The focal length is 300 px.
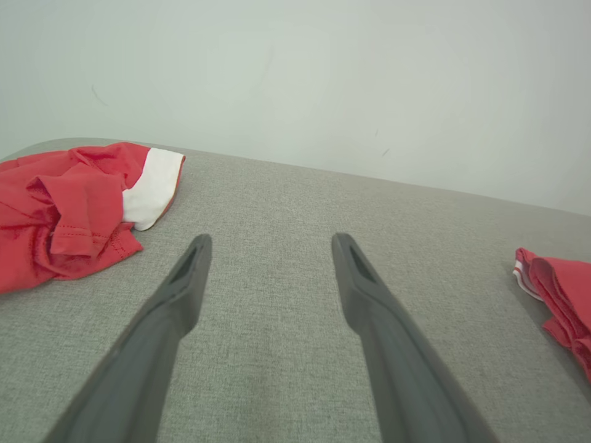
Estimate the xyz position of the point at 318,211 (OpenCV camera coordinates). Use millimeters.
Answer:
(26, -11, 339)

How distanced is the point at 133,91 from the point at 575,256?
2.434ft

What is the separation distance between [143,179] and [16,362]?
0.186 m

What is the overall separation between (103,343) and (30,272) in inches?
2.81

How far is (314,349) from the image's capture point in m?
0.200

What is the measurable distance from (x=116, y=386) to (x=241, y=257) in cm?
19.9

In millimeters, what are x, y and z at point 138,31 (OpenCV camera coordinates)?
(-276, -337, 503)

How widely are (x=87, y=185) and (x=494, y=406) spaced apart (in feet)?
1.057

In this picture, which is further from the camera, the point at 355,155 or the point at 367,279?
the point at 355,155

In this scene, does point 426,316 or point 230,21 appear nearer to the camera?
point 426,316

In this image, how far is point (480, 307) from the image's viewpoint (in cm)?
26.6

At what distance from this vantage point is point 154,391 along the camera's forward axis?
2.42 inches

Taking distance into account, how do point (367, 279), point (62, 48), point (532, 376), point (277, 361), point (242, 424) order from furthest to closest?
point (62, 48), point (532, 376), point (277, 361), point (242, 424), point (367, 279)

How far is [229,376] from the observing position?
0.573ft

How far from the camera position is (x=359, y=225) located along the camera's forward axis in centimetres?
33.1

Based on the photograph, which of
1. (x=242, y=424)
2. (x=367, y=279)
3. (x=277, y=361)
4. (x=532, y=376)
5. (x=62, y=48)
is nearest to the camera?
(x=367, y=279)

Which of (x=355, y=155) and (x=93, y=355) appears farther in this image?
(x=355, y=155)

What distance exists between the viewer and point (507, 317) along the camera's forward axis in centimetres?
26.3

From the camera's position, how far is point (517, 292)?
29.3 cm

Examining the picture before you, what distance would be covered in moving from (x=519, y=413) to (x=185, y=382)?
8.63 inches

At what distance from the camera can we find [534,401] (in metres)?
0.207

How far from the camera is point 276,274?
0.244m

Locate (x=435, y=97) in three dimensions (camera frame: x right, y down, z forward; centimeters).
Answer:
(27.2, -24.2, 60.9)
